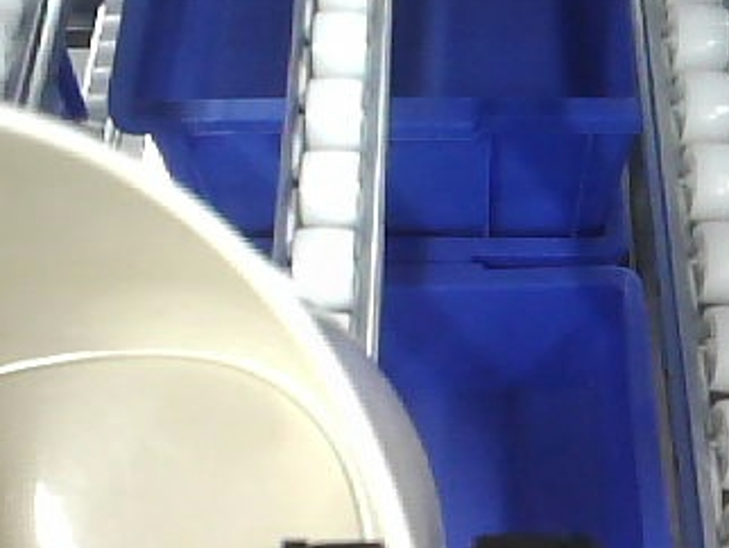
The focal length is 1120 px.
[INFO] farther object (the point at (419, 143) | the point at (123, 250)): point at (419, 143)
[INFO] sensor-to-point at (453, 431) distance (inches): 36
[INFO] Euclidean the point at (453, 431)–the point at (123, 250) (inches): 30
